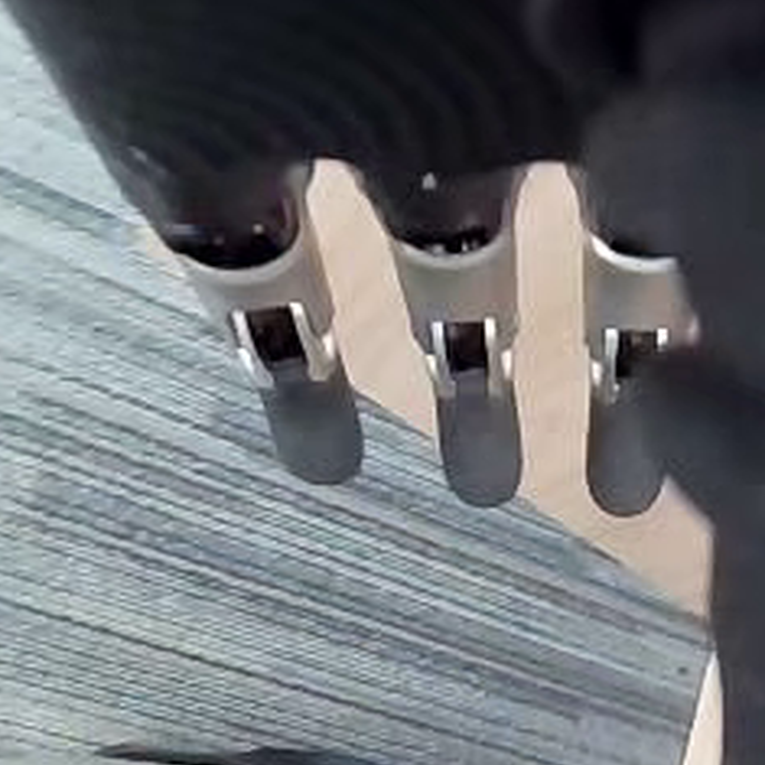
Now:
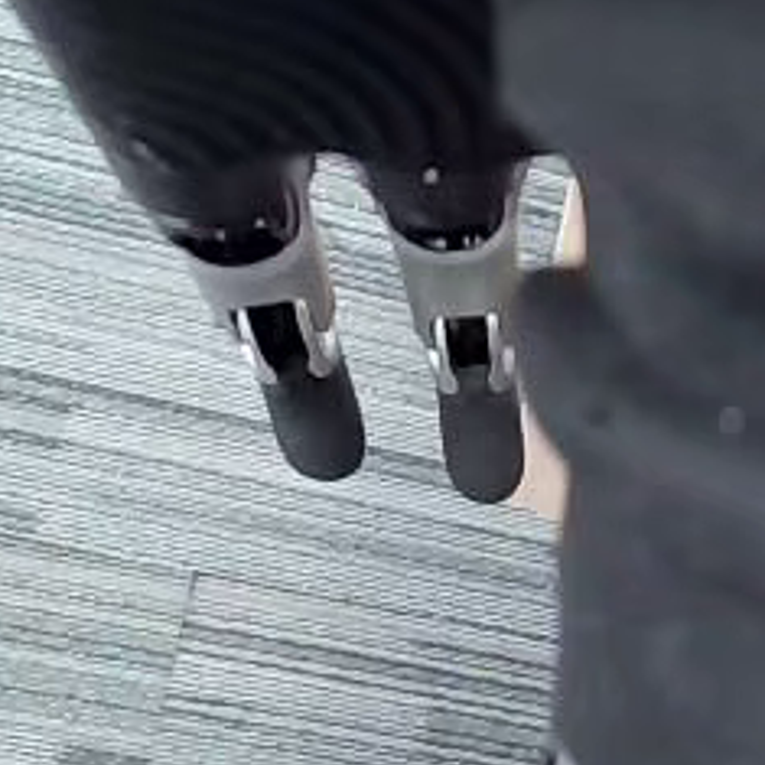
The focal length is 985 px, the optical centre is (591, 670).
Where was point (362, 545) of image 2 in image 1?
out of view
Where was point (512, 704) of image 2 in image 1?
[139, 484]
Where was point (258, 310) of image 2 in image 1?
on the gripper
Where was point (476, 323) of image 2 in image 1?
on the gripper
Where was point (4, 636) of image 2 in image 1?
out of view
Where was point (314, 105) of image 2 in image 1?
on the gripper
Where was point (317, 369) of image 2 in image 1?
on the gripper
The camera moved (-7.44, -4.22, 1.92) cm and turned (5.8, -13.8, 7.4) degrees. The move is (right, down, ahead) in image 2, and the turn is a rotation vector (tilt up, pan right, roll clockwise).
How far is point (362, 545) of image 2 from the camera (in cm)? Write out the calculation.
In image 1: out of view, so can't triangulate
Depth by eye ≈ 58.7 cm
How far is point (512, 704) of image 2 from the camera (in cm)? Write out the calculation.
In image 1: (139, 484)
Lens distortion: small
Without the rotation = (139, 484) rotated by (-5.8, 13.8, -7.4) degrees = (393, 636)
Disparity in x = 393 − 512 = -119 px
Pixels from centre = 393 − 591 = -198 px
Depth = (focal length × move right − pixels from centre × move ahead) / disparity = (985 × (-7.44) − (-198) × 1.92) / (-119) = (-7328.4 − (-380.16)) / (-119) = -6948.24 / (-119) = 58.4 cm
